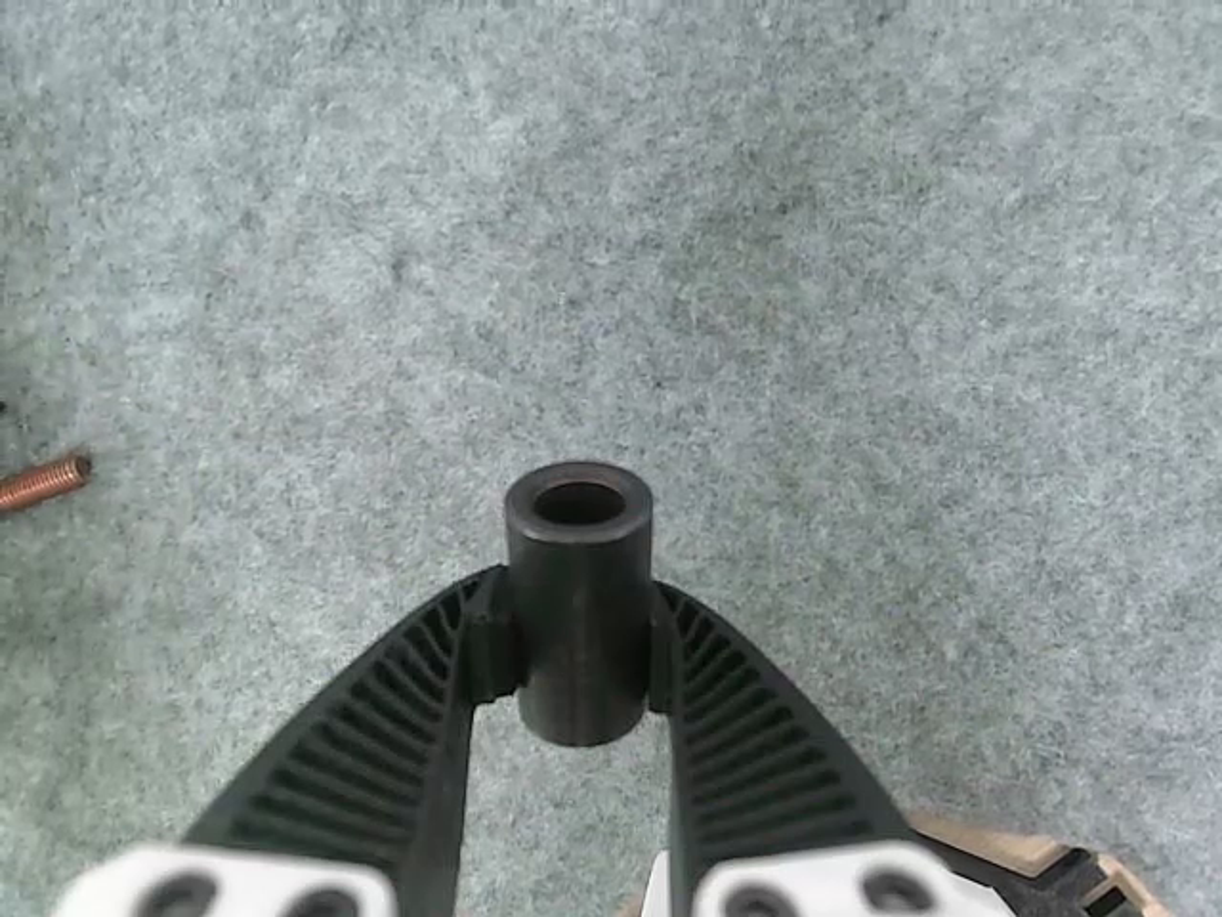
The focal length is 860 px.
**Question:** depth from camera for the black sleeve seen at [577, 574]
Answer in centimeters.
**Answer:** 11.1

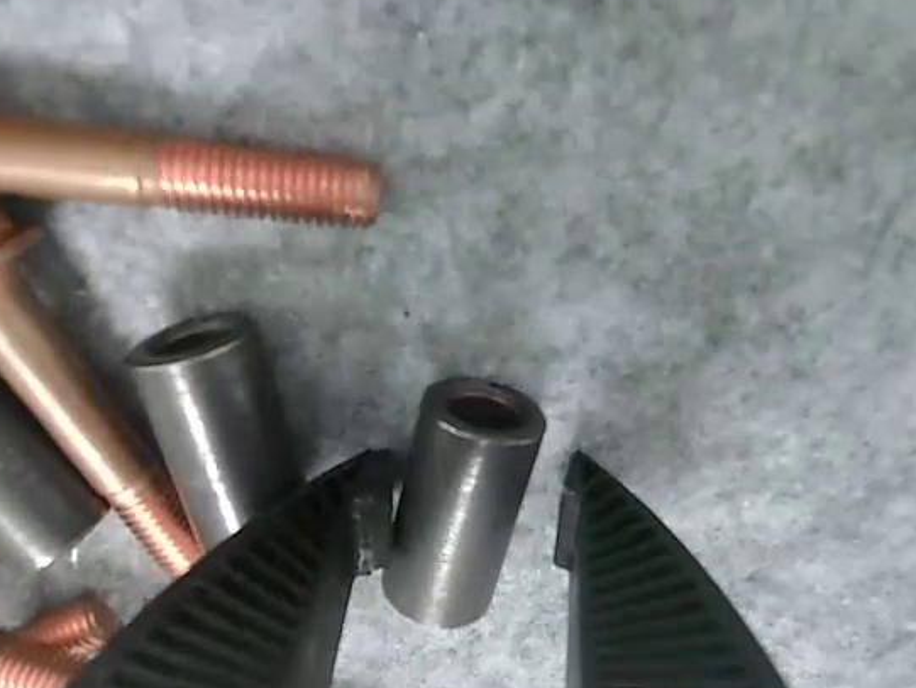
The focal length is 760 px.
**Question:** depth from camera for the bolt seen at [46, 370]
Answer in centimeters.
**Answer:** 10.6

